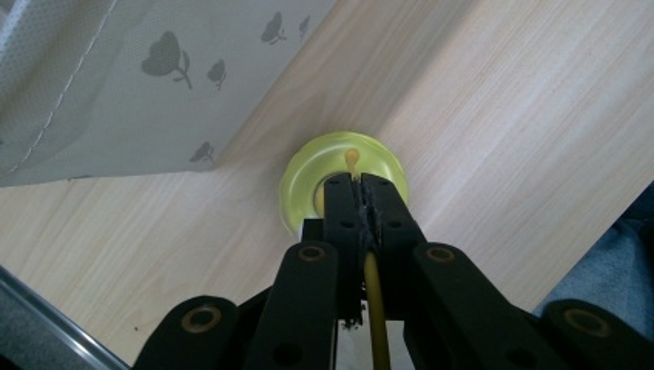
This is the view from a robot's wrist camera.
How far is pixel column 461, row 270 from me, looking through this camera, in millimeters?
approximately 69mm
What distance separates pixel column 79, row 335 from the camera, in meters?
approximately 1.041m
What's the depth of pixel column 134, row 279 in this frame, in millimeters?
approximately 295mm
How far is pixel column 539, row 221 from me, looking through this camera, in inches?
approximately 10.2in
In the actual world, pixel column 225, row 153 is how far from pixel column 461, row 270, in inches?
approximately 9.4in
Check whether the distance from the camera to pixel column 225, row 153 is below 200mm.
no
